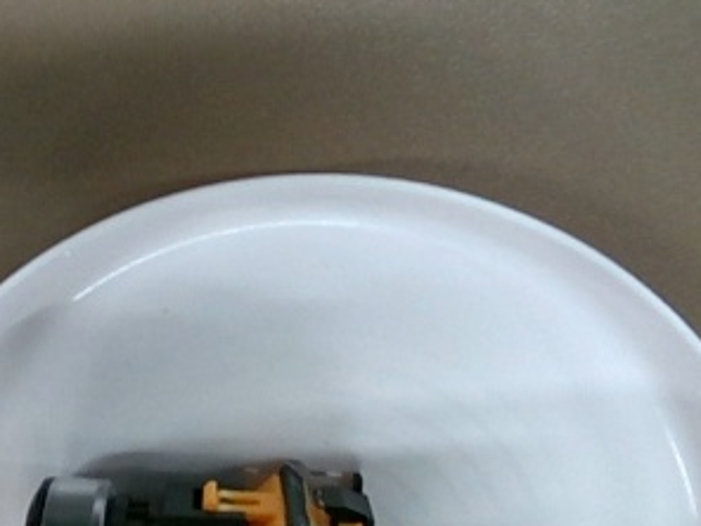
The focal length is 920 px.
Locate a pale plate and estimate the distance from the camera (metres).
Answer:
(408,318), 0.185 metres

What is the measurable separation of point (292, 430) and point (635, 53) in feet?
0.33

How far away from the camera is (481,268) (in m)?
0.18

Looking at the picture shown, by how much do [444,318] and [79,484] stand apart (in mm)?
79

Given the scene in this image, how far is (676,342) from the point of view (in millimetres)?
178

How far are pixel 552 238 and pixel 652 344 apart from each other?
0.106 feet

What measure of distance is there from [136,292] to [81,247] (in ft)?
0.07

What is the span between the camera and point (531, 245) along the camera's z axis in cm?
17.5

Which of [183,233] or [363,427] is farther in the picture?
[363,427]

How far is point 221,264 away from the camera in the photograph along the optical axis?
0.18 metres

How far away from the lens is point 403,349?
0.19m

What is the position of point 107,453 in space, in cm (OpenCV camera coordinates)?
(-5.1, 4.0, 18.9)

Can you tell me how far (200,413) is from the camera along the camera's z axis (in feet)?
0.62

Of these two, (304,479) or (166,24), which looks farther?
(304,479)

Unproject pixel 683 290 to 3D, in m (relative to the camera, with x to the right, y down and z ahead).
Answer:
(0.065, 0.005, 0.192)

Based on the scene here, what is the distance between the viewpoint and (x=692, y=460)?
195mm

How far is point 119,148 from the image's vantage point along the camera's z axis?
0.17m
